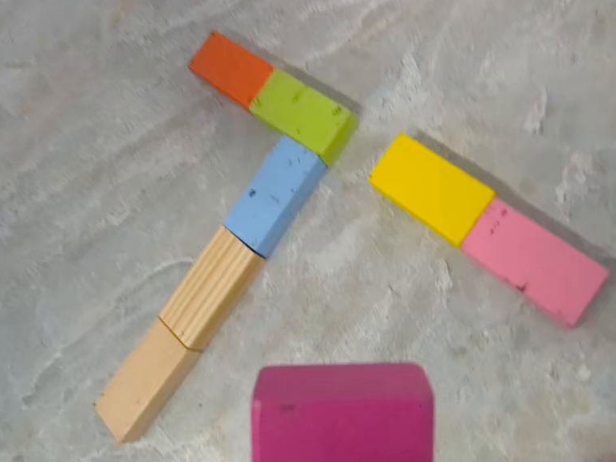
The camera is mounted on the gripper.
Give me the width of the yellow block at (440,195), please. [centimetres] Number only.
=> 3.1
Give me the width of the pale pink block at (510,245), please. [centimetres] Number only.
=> 2.9
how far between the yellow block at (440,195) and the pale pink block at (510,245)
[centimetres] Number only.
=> 4.2
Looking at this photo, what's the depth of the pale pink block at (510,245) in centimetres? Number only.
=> 25.4
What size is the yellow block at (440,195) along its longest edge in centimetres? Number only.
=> 6.1
